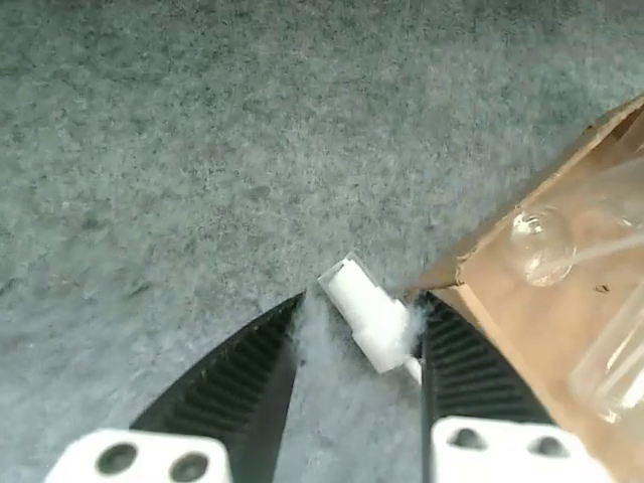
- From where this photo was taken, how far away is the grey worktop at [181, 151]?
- The depth is 17 centimeters.
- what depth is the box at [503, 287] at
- 20 centimeters from the camera.
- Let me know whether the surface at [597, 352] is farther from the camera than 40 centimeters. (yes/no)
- No.
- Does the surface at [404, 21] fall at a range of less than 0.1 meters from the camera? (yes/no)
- No.
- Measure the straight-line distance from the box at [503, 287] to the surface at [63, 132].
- About 18 centimeters apart.
